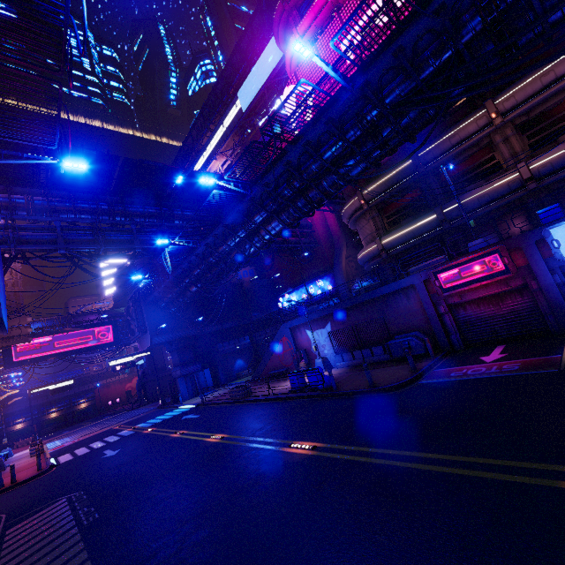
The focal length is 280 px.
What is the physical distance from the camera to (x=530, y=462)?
209 inches

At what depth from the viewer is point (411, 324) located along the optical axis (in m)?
17.8

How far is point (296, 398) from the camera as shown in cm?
1659

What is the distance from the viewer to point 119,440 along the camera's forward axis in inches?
840

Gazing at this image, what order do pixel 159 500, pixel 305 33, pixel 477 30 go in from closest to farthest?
pixel 159 500
pixel 477 30
pixel 305 33

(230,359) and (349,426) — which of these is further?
(230,359)

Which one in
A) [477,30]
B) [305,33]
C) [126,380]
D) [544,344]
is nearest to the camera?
[477,30]

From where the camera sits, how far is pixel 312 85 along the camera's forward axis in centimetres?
1114

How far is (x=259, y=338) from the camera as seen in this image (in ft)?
130

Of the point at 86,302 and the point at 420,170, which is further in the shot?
the point at 86,302

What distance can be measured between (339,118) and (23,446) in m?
56.7

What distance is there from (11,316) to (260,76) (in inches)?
1711

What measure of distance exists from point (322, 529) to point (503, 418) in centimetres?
537

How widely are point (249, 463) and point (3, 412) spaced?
6905 cm

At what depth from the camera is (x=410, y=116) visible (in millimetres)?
12250

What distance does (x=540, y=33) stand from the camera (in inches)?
372

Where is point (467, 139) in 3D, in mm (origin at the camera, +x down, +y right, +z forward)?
(-9767, 12593, 19234)

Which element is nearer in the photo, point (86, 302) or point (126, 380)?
point (126, 380)

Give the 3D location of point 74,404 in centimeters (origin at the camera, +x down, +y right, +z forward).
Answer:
(2581, -4388, 5962)

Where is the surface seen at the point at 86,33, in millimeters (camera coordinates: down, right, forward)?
(-5598, -4424, 6363)

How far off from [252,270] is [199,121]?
3059 centimetres

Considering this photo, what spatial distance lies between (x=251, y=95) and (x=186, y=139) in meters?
19.3

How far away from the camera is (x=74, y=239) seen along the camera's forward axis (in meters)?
20.8
